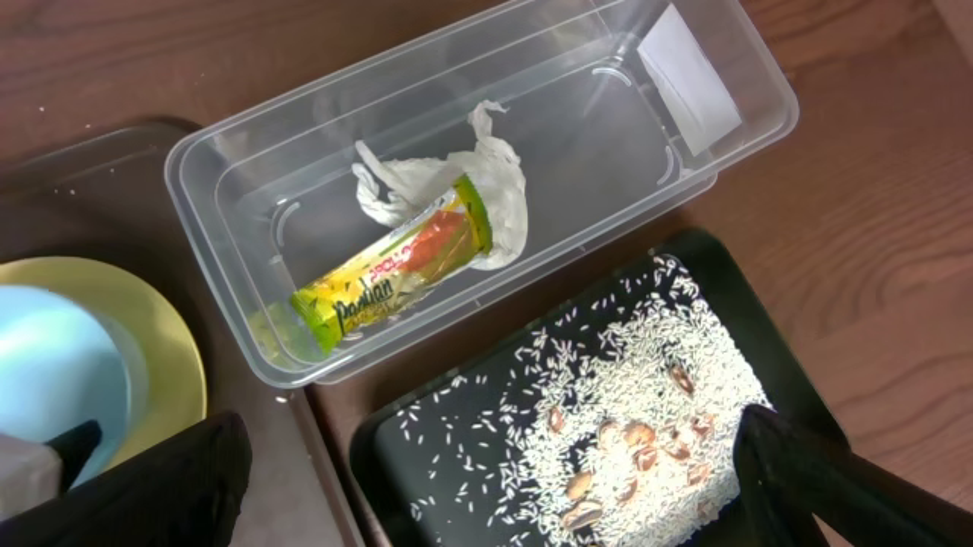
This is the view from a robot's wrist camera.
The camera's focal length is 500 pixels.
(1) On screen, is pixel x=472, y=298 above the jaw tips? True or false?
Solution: True.
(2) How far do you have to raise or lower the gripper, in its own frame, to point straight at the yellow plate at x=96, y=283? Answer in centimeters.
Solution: 5.9 cm down.
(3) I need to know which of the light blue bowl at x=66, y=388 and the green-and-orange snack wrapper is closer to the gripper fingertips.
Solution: The green-and-orange snack wrapper.
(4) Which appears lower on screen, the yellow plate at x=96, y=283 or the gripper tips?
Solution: The gripper tips.
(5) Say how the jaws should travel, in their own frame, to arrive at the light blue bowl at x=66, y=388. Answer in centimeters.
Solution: 25.8 cm to the left, 12.0 cm down and 17.0 cm forward.
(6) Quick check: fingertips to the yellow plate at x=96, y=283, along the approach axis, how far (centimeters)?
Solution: 19.5 cm.
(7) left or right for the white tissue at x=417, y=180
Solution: Left.
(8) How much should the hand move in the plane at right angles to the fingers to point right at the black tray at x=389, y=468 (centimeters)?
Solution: 6.0 cm to the left and 17.4 cm down.
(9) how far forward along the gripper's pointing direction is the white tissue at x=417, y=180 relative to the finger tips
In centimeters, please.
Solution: 24.2 cm.
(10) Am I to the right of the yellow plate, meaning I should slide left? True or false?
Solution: True.
